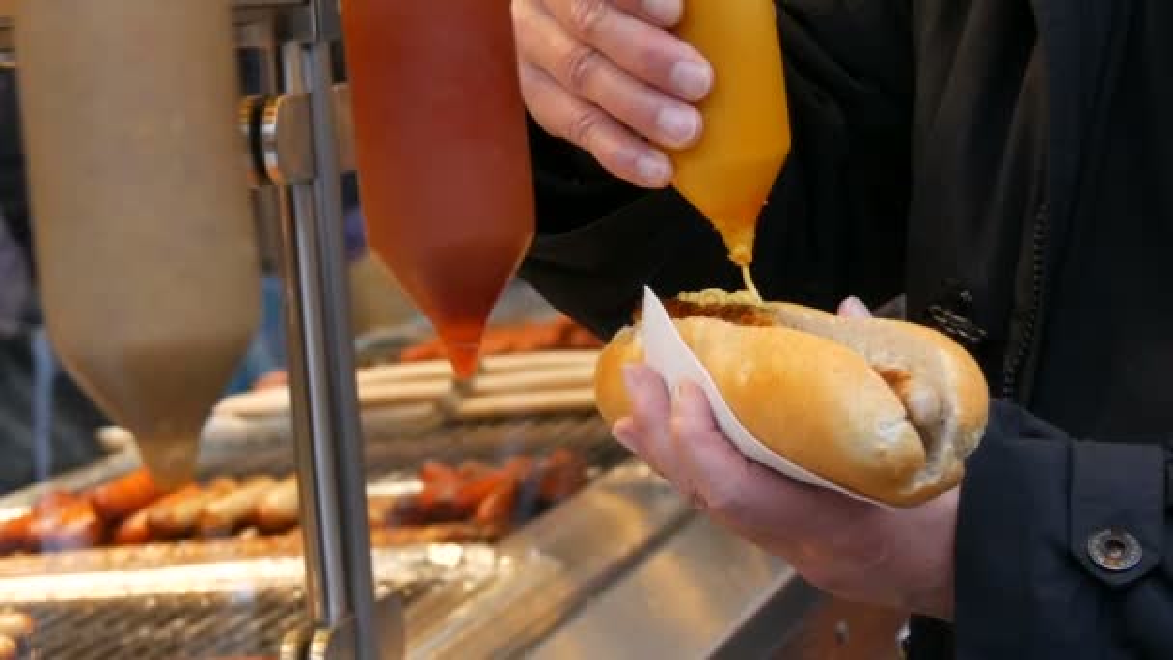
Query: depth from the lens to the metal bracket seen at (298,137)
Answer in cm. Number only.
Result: 99.2
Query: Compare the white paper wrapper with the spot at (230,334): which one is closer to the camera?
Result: spot at (230,334)
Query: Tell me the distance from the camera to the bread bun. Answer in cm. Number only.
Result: 89.5
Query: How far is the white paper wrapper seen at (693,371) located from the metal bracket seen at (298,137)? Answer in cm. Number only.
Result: 20.3
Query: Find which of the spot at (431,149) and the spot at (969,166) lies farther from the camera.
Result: spot at (969,166)
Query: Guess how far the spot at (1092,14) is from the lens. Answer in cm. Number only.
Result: 107.4
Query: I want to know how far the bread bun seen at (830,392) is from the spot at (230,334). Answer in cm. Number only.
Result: 24.9
